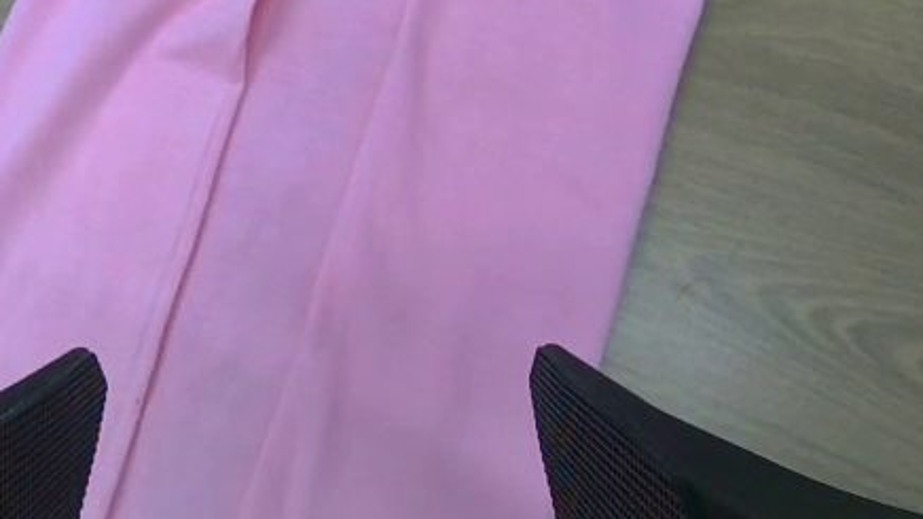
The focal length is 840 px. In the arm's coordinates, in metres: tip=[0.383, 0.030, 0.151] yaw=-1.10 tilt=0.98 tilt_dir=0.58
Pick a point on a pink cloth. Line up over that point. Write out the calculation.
Pink cloth: pixel (308, 151)
Spot straight below the gripper: (396, 354)
Offset right in the image: about -0.029 m
Offset up in the image: about 0.071 m
Image right, in the arm's axes = (cos(yaw), sin(yaw)) = (cos(-1.10), sin(-1.10)) = (0.454, -0.891)
Image up, in the arm's axes = (-sin(yaw), cos(yaw)) = (0.891, 0.454)
Move = offset right * image right + offset up * image up = -0.029 * (0.454, -0.891) + 0.071 * (0.891, 0.454) = (0.050, 0.058) m
New position = tip + move = (0.383, 0.030) + (0.050, 0.058) = (0.433, 0.088) m
Distance to move = sqrt(0.050^2 + 0.058^2) = 0.077 m
Lined up before the move (within 0.02 m)? 0.077 >= 0.02, so no
